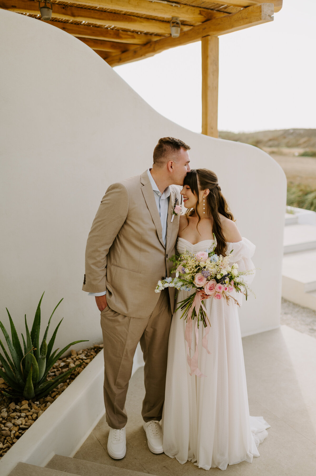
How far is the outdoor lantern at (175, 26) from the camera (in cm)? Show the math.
Endpoints: (174, 16), (174, 37)
Physical span ≈ 24.6 cm
Apparent span = 37 - 16 = 21 px
Focal length ≈ 350 px
Distance from the camera = focal length × physical span / apparent span = 350 × 24.6 / 21 = 410.0 cm
